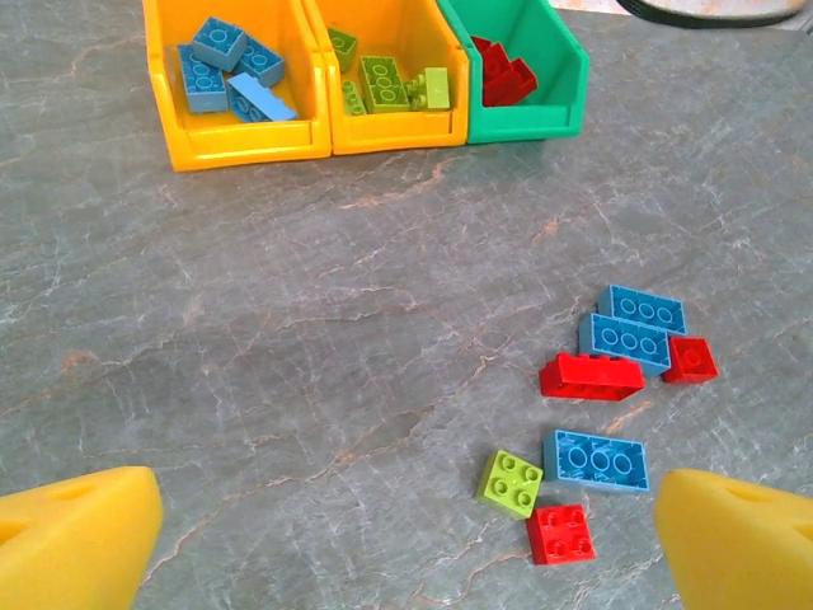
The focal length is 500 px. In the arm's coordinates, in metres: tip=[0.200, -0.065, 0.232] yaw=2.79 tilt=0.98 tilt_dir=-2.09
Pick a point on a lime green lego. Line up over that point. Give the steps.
Lime green lego: at (510, 483)
Where the gripper would land: (320, 553)
Gap right in the image ≈ 0.113 m
Gap up in the image ≈ 0.039 m
Image right, in the arm's axes = (cos(yaw), sin(yaw)) = (cos(2.79), sin(2.79)) = (-0.939, 0.344)
Image up, in the arm's axes = (-sin(yaw), cos(yaw)) = (-0.344, -0.939)
Move = gap right × image right + gap up × image up = 0.113 × (-0.939, 0.344) + 0.039 × (-0.344, -0.939) = (-0.120, 0.002) m
Target = tip + move = (0.200, -0.065) + (-0.120, 0.002) = (0.080, -0.063) m
Length of the move = √((-0.120)² + 0.002²) = 0.120 m
Lined up to begin with (within 0.02 m)? 0.120 ≥ 0.02, so no
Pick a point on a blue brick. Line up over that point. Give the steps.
Blue brick: at (600, 463)
Where the gripper would land: (320, 553)
Gap right in the image ≈ 0.181 m
Gap up in the image ≈ 0.055 m
Image right, in the arm's axes = (cos(yaw), sin(yaw)) = (cos(2.79), sin(2.79)) = (-0.939, 0.344)
Image up, in the arm's axes = (-sin(yaw), cos(yaw)) = (-0.344, -0.939)
Move = gap right × image right + gap up × image up = 0.181 × (-0.939, 0.344) + 0.055 × (-0.344, -0.939) = (-0.189, 0.011) m
Target = tip + move = (0.200, -0.065) + (-0.189, 0.011) = (0.011, -0.054) m
Length of the move = √((-0.189)² + 0.011²) = 0.189 m
Lined up to begin with (within 0.02 m)? 0.189 ≥ 0.02, so no
